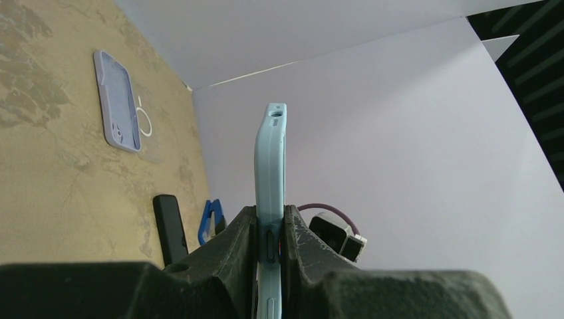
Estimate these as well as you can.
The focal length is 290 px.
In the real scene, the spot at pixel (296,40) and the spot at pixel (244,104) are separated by 243 millimetres, point to point.
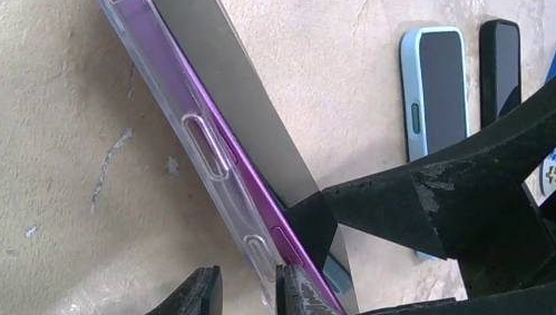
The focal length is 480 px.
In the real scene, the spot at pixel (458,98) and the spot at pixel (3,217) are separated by 296 millimetres, point to point.
